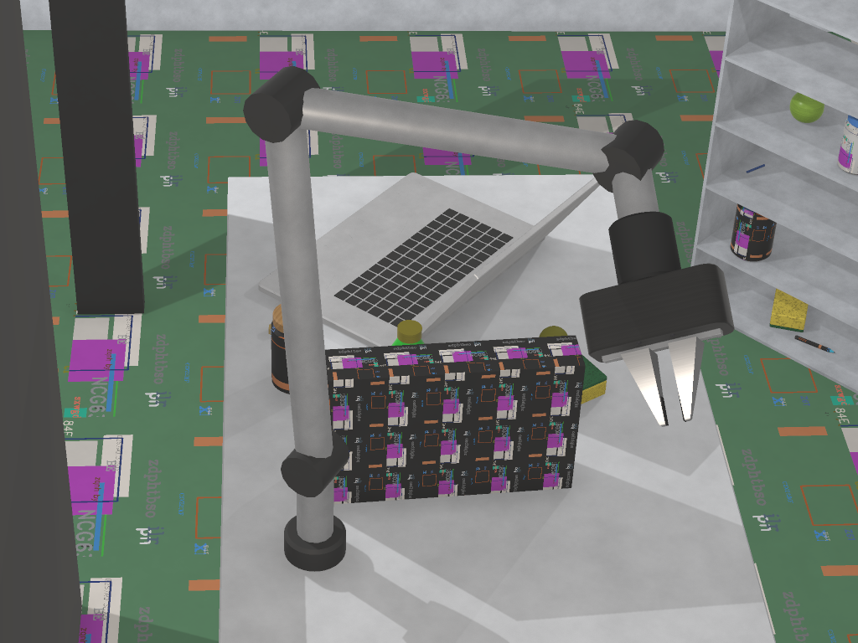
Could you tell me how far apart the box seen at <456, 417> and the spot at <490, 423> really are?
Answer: 4 centimetres
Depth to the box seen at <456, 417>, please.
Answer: I'd say 228 centimetres.
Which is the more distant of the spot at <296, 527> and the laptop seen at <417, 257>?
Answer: The laptop seen at <417, 257> is further away.
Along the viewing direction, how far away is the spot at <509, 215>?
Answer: It's about 280 centimetres away.
